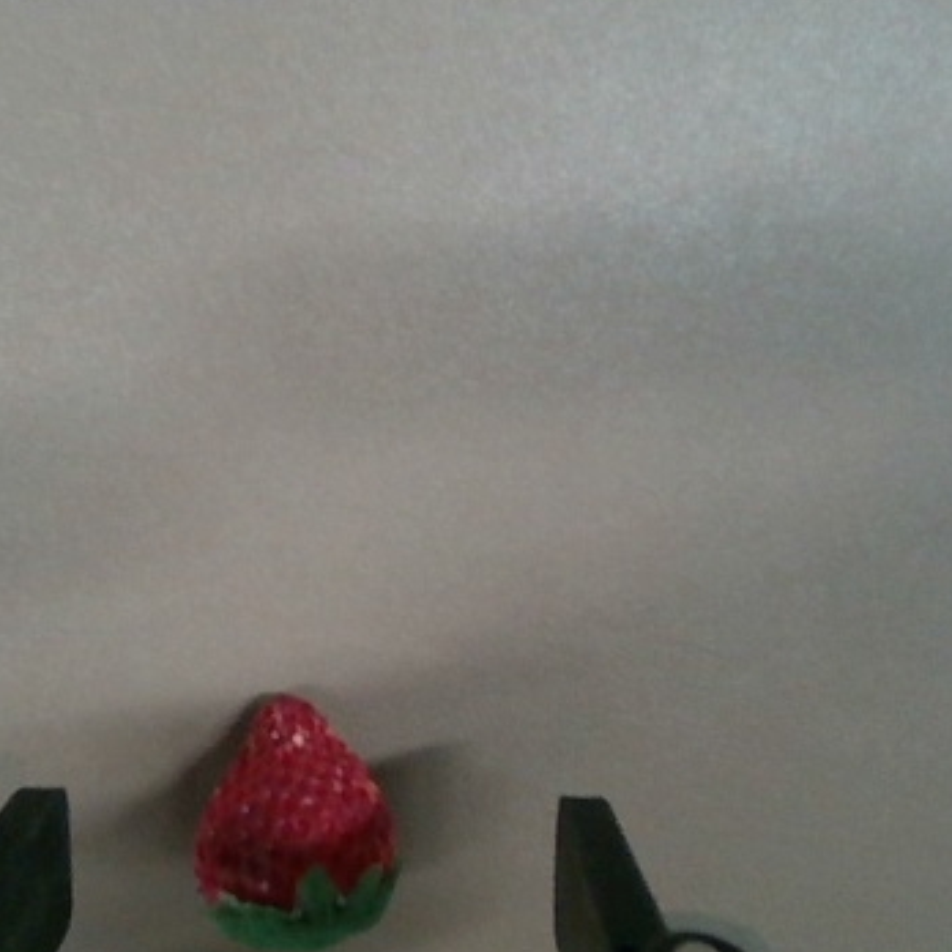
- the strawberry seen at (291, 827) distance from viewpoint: 6.0 inches.
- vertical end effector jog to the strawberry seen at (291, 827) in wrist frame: Up 0.5 inches.
